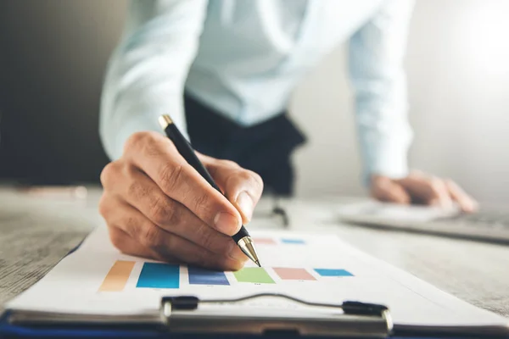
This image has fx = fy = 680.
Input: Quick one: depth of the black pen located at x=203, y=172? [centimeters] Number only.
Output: 36.1
